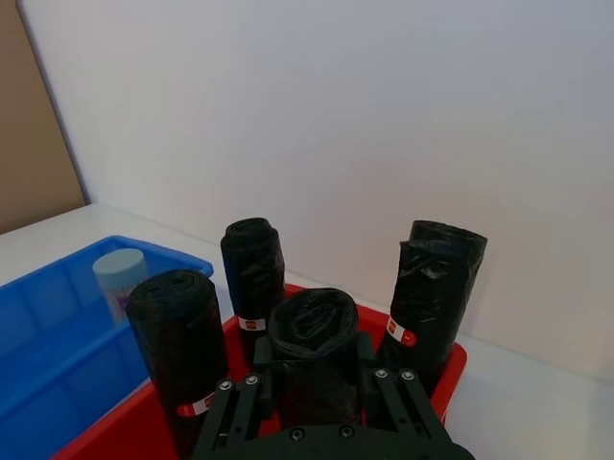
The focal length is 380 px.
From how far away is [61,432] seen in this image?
28.9 cm

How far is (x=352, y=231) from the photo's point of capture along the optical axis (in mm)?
420

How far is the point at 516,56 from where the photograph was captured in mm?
262

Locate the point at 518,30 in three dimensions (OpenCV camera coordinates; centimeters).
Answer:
(14.5, -13.7, 25.5)

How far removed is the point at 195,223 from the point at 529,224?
0.47m

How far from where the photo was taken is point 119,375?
0.32 m

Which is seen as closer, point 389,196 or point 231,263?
point 231,263

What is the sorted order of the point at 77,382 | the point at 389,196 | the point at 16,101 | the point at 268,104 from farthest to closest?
the point at 16,101
the point at 268,104
the point at 389,196
the point at 77,382

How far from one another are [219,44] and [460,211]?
0.31m

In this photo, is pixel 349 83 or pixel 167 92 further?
pixel 167 92

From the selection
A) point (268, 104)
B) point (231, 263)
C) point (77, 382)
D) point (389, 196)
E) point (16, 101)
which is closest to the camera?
point (231, 263)

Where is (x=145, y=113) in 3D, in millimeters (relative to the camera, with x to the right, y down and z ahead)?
(-234, -172, 549)

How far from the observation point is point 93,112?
0.62m

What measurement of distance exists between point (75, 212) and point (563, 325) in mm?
786

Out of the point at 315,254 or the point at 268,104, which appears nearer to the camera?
the point at 268,104

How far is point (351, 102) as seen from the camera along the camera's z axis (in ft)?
1.16

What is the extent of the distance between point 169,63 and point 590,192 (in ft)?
1.54

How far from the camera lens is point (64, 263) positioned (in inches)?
16.51

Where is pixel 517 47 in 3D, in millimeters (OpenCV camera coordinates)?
(147, -127, 259)

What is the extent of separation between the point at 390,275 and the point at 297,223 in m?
0.13

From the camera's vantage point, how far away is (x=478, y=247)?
0.23m

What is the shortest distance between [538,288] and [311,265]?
254 millimetres

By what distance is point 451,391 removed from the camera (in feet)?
0.81
